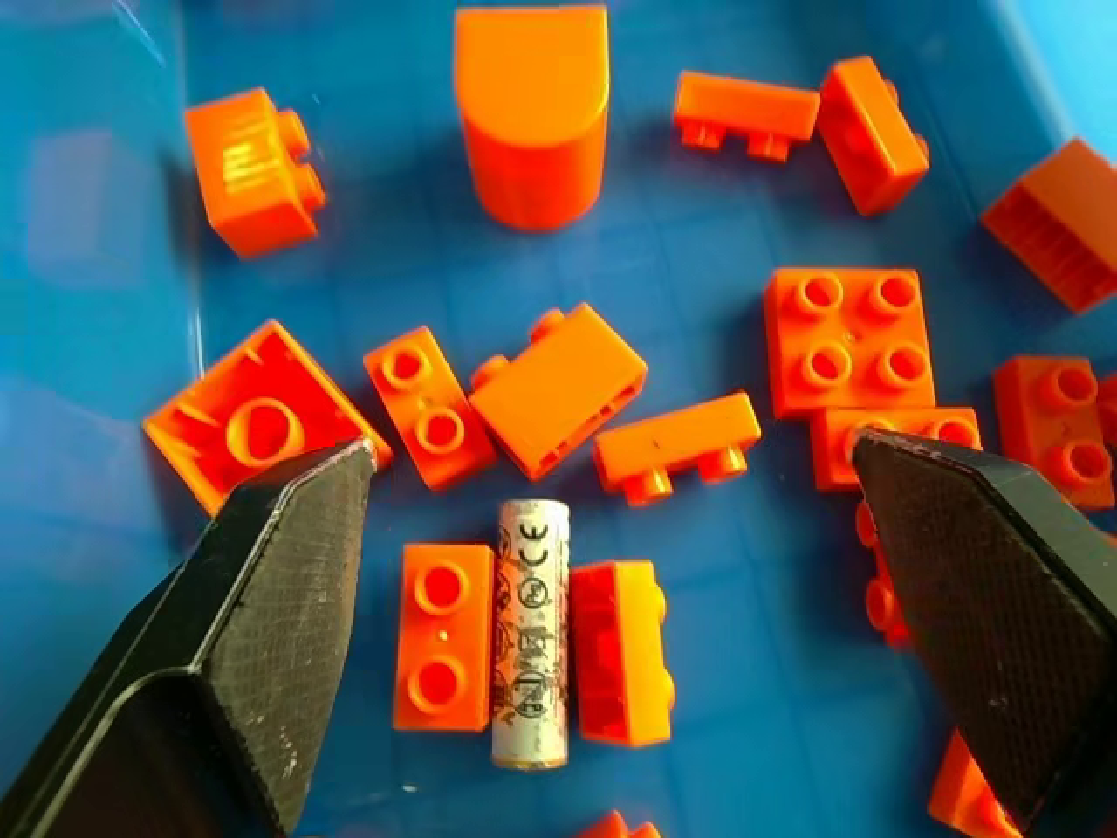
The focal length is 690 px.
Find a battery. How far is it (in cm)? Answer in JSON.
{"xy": [533, 634], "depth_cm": 12.2}
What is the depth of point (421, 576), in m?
0.121
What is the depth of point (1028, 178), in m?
0.142
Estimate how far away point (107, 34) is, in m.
0.146
